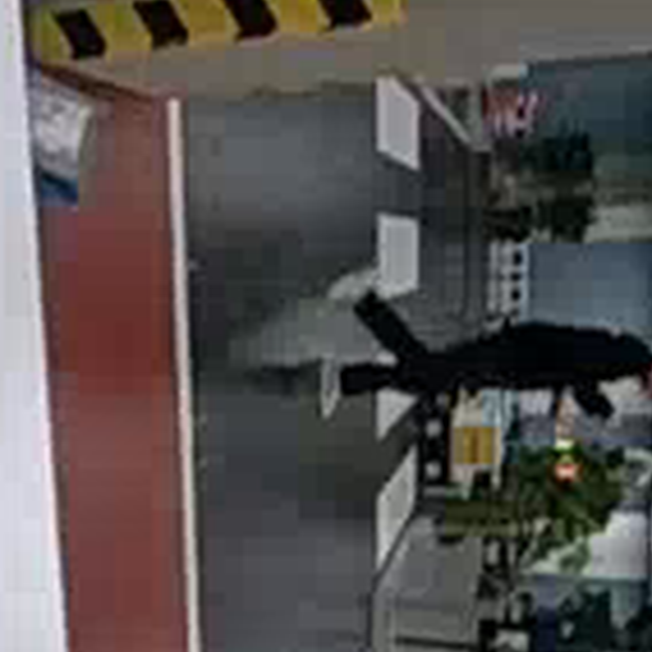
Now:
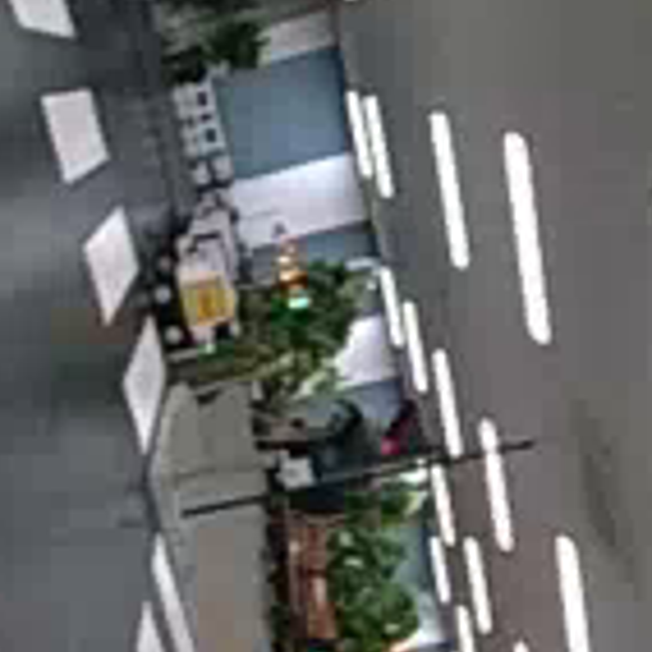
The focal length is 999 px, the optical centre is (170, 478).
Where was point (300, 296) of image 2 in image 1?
[569, 466]
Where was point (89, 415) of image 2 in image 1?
[339, 521]
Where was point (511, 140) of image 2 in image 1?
out of view
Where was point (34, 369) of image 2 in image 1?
[308, 456]
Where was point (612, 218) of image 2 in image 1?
out of view
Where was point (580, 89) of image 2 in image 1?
out of view
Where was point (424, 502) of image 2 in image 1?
out of view
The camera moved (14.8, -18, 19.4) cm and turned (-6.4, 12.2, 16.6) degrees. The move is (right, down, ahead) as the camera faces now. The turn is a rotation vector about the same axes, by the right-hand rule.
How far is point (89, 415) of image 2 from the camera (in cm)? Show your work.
Same point in image 1: (339, 521)
Lens distortion: small
Without the rotation = (339, 521) rotated by (6.4, -12.2, -16.6) degrees = (117, 391)
Disparity in x = 117 - 89 = 28 px
Pixels from centre = 117 - 170 = -53 px
Depth = (focal length * move right - pixels from centre * move ahead) / disparity = (999 * 14.8 - (-53) * 19.4) / 28 = (14785.2 - (-1028.2)) / 28 = 15813.4 / 28 = 564.8 cm
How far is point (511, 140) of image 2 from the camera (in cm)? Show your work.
Same point in image 1: out of view, so can't triangulate
Estimated depth ≈ 597.6 cm
